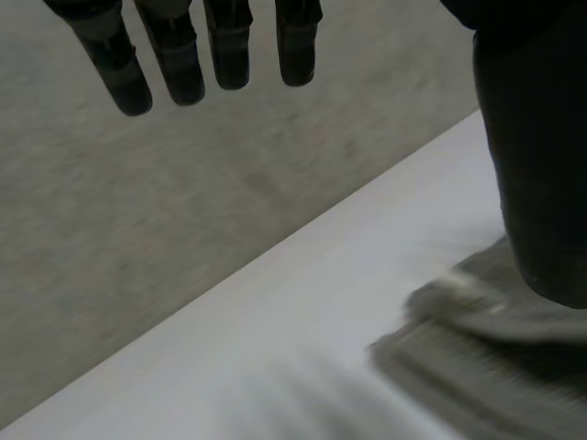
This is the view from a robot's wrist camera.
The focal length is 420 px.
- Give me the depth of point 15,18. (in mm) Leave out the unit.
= 551
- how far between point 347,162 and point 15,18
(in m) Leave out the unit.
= 0.521
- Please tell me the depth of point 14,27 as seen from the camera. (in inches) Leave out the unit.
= 21.7
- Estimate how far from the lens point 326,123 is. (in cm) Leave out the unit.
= 72.5
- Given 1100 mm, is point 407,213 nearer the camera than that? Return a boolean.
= True
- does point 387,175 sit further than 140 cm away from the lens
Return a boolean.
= False
